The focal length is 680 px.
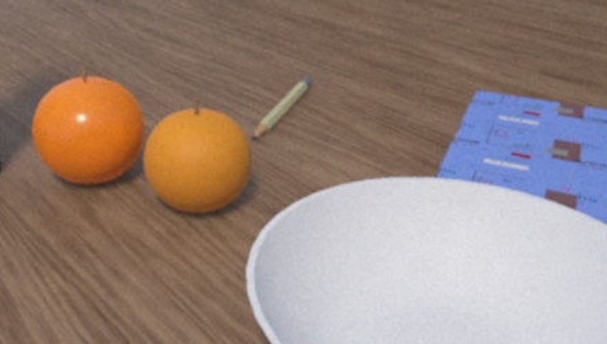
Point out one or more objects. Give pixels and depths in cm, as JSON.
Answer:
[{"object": "bowl", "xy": [487, 327], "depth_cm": 32.0}, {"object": "book", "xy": [584, 167], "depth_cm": 45.1}, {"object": "pencil", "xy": [281, 107], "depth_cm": 52.7}]

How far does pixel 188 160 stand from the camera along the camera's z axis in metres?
0.364

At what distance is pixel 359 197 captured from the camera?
1.127 ft

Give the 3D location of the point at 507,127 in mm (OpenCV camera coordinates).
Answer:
(142, -32, 503)

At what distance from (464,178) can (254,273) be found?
0.199 metres

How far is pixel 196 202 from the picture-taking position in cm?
37.5

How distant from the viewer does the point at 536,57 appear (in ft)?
2.254

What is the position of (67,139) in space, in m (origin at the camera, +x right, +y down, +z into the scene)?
(-0.139, -0.019, 0.383)

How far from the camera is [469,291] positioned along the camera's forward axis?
0.338 meters

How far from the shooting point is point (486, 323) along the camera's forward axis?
0.323 metres

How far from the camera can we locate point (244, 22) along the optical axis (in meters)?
0.769

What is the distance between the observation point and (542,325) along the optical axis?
1.047ft
